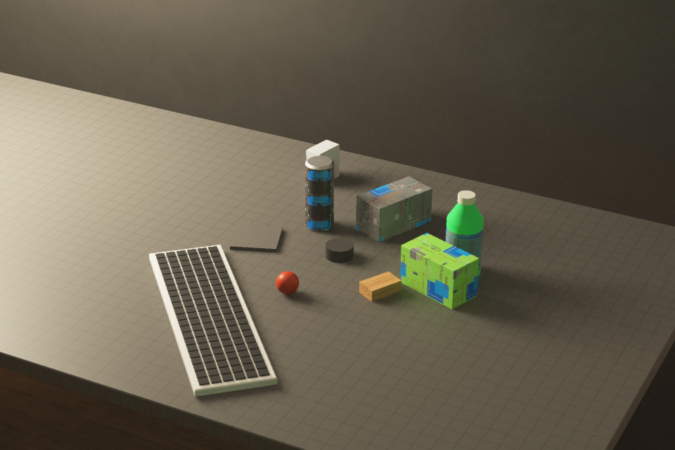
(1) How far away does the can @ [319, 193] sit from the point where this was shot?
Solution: Approximately 2.72 m.
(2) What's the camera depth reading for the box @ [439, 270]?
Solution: The depth is 2.52 m.
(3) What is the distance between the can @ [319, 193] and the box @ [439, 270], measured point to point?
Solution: Straight line: 0.32 m.
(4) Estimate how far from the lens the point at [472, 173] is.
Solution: 3.18 m.
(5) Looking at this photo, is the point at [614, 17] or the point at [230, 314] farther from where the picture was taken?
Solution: The point at [614, 17] lies farther out.
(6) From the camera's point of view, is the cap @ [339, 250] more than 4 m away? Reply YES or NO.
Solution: NO
